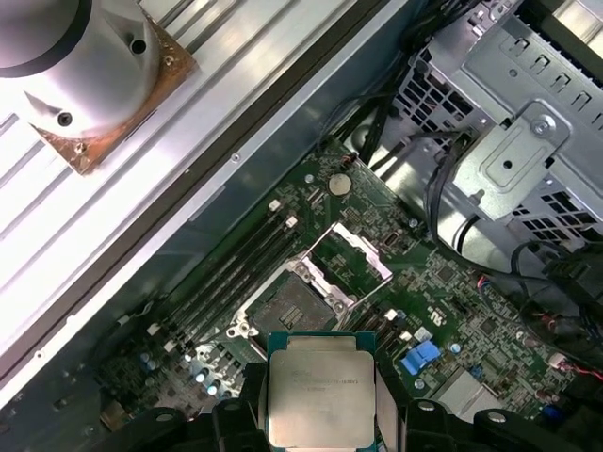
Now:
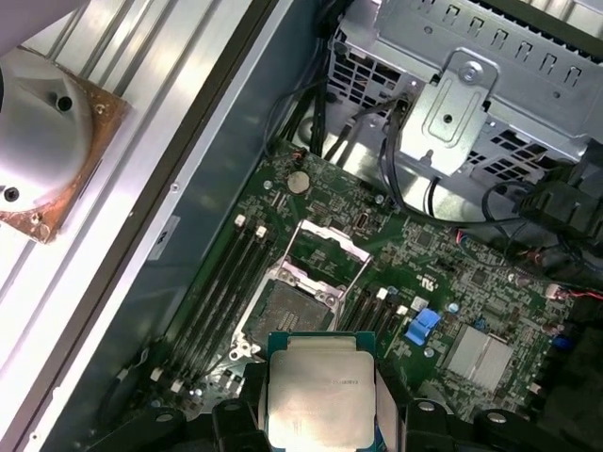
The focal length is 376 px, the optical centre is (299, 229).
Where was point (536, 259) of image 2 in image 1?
[550, 324]
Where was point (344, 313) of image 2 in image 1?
[348, 322]
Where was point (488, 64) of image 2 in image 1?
[562, 122]
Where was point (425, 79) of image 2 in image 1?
[496, 120]
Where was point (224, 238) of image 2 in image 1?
[253, 218]
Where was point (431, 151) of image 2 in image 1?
[482, 191]
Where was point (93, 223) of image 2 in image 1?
[132, 168]
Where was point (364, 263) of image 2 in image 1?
[383, 280]
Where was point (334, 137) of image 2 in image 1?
[385, 151]
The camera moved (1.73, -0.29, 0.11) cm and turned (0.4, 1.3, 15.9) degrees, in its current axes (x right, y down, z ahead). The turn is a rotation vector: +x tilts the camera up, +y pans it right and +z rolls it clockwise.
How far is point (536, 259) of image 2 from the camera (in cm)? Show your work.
Same point in image 1: (550, 324)
Lens distortion: small
With the camera's turn undone = (550, 324) rotated by (-0.4, -1.3, -15.9) degrees = (555, 255)
Parallax in x = 555 − 536 = 19 px
Pixels from centre = 555 − 299 = 256 px
Depth = (focal length × move right − pixels from centre × move ahead) ÷ parallax = (376 × 1.73 − 256 × 0.11) ÷ 19 = (650.48 − 28.16) ÷ 19 = 622.32 ÷ 19 = 32.8 cm
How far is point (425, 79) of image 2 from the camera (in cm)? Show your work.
Same point in image 1: (496, 120)
Lens distortion: small
With the camera's turn undone = (496, 120) rotated by (-0.4, -1.3, -15.9) degrees = (449, 76)
Parallax in x = 449 − 425 = 24 px
Pixels from centre = 449 − 299 = 150 px
Depth = (focal length × move right − pixels from centre × move ahead) ÷ parallax = (376 × 1.73 − 150 × 0.11) ÷ 24 = (650.48 − 16.5) ÷ 24 = 633.98 ÷ 24 = 26.4 cm
